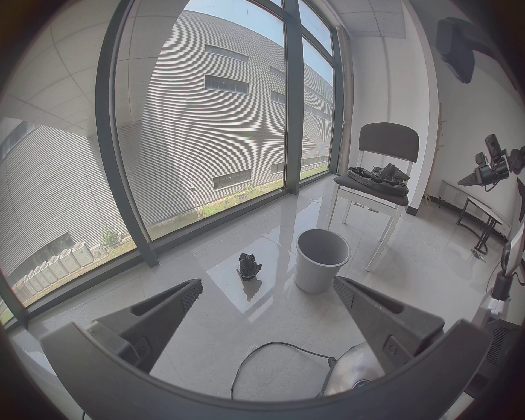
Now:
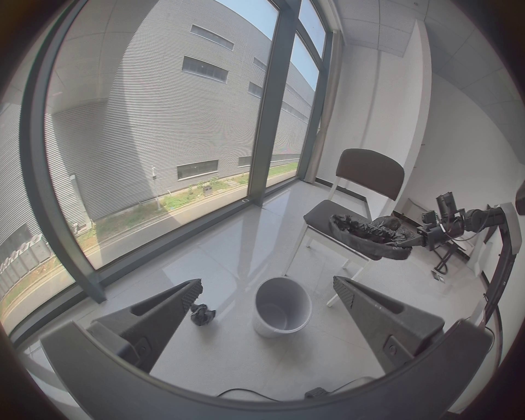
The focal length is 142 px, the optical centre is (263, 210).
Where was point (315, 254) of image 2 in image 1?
[351, 230]
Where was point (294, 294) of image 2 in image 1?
[332, 244]
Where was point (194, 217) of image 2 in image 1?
[238, 201]
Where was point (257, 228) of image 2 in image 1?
[295, 210]
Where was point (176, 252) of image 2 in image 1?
[224, 228]
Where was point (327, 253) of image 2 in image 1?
[363, 229]
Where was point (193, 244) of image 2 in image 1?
[238, 222]
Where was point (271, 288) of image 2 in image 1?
[310, 242]
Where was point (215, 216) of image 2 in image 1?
[256, 201]
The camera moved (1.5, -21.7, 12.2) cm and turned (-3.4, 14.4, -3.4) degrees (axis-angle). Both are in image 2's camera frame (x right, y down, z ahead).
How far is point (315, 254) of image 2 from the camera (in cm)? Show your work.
Match in image 1: (351, 230)
Lens distortion: too large to triangulate
Estimated depth: about 102.4 cm
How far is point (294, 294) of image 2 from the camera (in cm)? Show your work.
Match in image 1: (332, 244)
Lens distortion: too large to triangulate
Estimated depth: about 52.7 cm
